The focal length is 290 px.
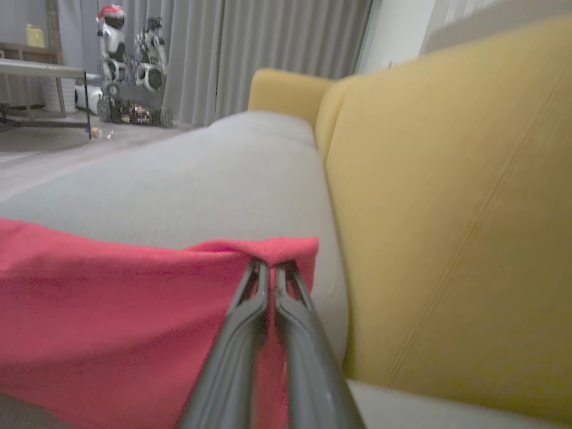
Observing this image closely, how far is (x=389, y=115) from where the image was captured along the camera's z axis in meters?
0.493

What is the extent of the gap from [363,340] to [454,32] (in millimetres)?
1184

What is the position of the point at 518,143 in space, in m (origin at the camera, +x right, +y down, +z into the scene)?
(0.173, -0.053, 0.228)

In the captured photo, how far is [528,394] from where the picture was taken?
287 mm

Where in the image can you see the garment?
[67, 310]

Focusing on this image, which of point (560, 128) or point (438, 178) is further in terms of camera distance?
point (438, 178)

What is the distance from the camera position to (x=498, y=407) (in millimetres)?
294

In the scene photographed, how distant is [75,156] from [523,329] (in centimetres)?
208.1

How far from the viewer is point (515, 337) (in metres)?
0.271

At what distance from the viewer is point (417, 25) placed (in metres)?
1.485

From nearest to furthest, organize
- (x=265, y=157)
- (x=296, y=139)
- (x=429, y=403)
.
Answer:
(x=429, y=403) < (x=265, y=157) < (x=296, y=139)

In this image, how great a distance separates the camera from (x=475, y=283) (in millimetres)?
260

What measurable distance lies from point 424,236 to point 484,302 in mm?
77

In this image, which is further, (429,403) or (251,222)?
(251,222)

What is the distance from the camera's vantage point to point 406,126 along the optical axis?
38.3 cm

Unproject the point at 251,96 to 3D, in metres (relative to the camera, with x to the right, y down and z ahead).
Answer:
(-0.297, -0.991, 2.553)

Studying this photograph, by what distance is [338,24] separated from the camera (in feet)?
10.009

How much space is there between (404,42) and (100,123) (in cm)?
248.4
